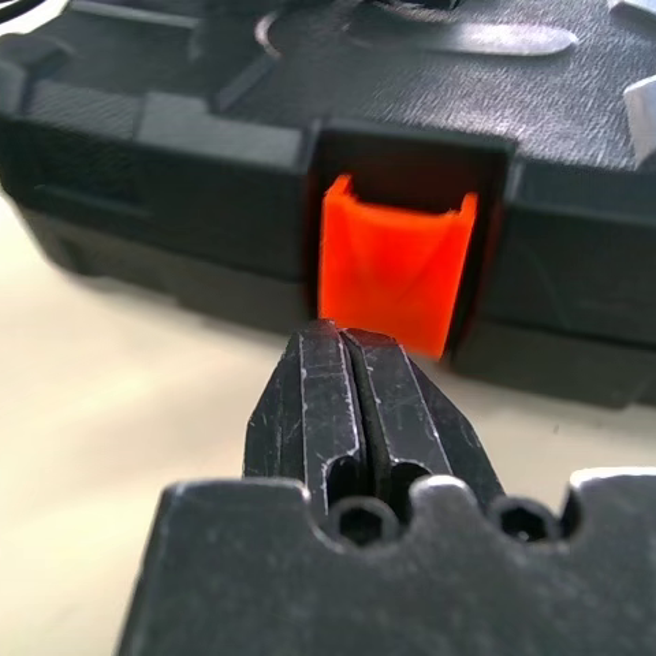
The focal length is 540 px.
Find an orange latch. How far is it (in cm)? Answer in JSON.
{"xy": [397, 268], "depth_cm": 10.8}
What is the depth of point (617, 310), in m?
0.100
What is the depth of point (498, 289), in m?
0.105
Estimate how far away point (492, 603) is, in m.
0.044
